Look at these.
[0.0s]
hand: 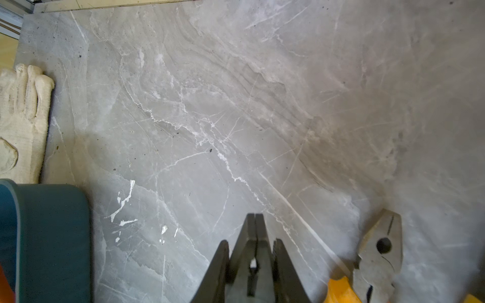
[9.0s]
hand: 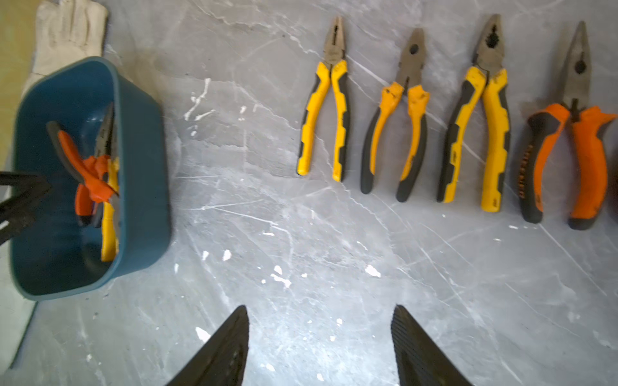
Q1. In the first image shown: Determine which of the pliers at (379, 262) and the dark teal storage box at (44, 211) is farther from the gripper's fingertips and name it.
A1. dark teal storage box

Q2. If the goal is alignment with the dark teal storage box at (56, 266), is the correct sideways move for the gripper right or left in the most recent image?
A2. left

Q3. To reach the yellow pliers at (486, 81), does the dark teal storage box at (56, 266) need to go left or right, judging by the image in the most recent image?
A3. right

